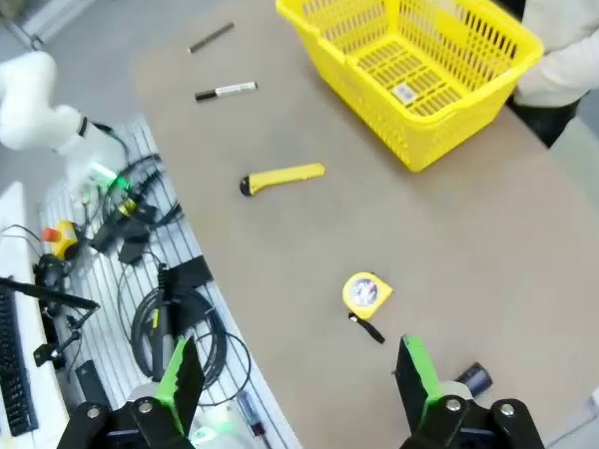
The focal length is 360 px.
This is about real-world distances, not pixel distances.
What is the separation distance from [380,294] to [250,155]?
337 millimetres

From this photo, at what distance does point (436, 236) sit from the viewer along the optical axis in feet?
1.675

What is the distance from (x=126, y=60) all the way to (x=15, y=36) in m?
1.950

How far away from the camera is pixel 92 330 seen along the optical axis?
76.1cm

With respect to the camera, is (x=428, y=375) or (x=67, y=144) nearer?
(x=428, y=375)

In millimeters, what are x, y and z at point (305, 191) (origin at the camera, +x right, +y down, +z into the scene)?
(11, -54, 587)

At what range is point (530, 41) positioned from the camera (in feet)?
1.234

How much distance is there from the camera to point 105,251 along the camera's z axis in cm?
82.5

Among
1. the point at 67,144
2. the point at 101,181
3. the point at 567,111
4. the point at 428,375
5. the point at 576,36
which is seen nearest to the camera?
the point at 428,375

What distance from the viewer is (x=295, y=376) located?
1.602 ft

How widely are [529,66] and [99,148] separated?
923 mm

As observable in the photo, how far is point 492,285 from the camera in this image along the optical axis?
466 mm

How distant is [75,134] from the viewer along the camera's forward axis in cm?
71.0

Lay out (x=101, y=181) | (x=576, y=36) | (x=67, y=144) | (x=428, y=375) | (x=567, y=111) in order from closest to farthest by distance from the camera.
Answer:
(x=428, y=375), (x=576, y=36), (x=567, y=111), (x=67, y=144), (x=101, y=181)

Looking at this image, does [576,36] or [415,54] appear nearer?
[576,36]

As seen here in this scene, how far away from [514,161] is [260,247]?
0.443 metres

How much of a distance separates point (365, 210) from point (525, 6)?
17.81 inches

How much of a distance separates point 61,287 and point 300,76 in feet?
2.537

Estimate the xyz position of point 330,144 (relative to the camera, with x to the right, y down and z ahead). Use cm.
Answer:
(5.4, -13.8, 60.8)

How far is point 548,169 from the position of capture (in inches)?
19.55

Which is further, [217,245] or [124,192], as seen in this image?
[124,192]

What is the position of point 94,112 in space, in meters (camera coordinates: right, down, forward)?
(-1.473, -0.819, 2.233)

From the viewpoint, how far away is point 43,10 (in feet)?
8.940
